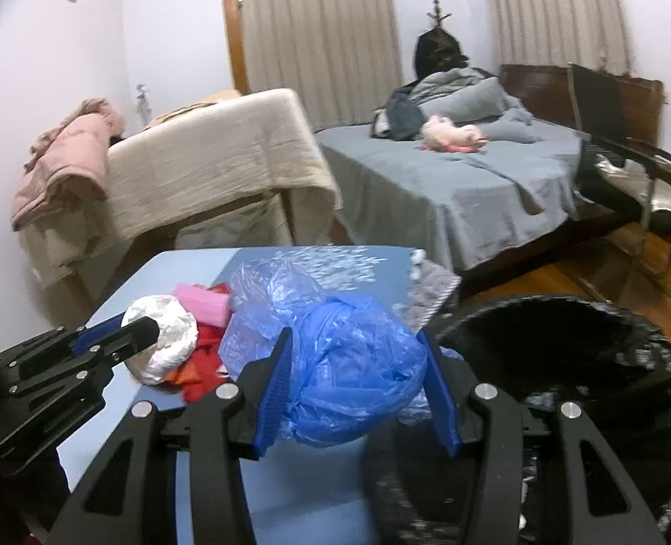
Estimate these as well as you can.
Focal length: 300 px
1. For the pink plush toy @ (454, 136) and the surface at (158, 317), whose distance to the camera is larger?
Probably the pink plush toy @ (454, 136).
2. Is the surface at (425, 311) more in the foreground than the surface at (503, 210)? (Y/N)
Y
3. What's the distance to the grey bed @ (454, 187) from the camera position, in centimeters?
Close to 82.2 cm.
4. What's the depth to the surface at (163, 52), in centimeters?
The depth is 173.6 cm.
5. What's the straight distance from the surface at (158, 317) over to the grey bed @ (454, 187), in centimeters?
Looks like 85.5 cm.
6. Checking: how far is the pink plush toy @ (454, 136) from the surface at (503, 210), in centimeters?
42.0 cm or so.
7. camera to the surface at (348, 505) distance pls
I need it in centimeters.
I'd estimate 18.1 cm.
